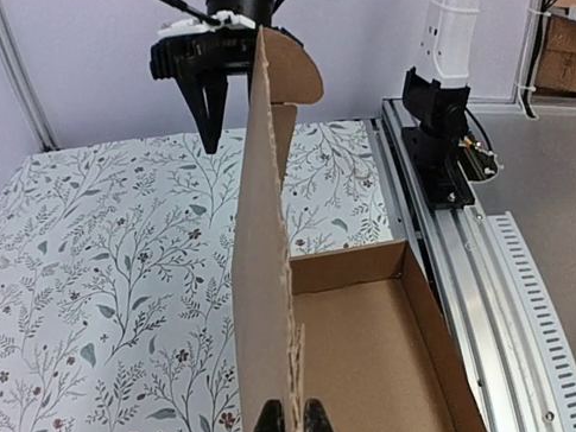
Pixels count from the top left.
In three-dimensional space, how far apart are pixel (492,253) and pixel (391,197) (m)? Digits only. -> 0.162
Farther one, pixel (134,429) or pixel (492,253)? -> pixel (492,253)
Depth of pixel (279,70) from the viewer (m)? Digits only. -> 0.284
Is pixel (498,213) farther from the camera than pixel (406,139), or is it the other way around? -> pixel (406,139)
